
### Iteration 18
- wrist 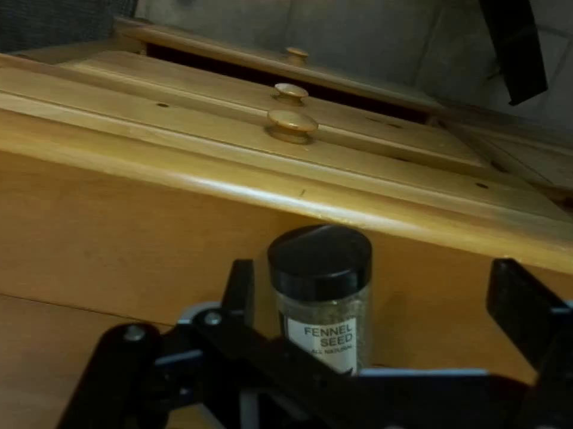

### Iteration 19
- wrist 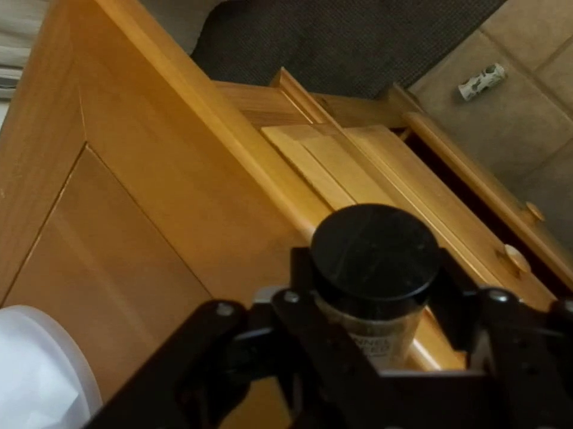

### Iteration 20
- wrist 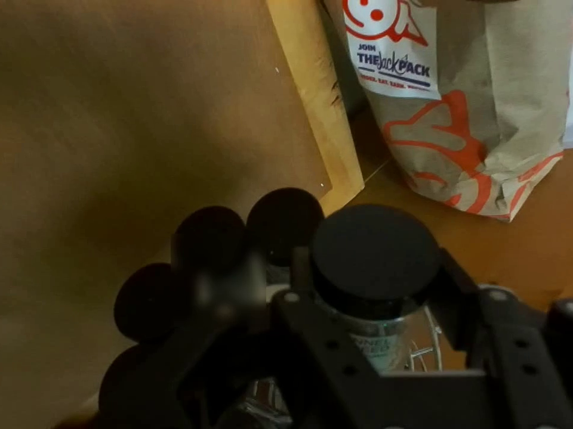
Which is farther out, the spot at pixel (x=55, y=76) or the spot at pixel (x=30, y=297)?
spot at pixel (x=30, y=297)
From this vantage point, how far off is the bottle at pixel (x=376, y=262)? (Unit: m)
0.143
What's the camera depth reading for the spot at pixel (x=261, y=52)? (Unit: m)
0.321
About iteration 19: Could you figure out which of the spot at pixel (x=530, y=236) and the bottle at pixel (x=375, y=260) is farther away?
spot at pixel (x=530, y=236)
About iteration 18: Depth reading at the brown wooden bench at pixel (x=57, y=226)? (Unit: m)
0.214
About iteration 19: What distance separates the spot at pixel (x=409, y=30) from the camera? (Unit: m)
0.902
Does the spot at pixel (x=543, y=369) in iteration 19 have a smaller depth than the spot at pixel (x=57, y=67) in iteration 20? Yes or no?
yes
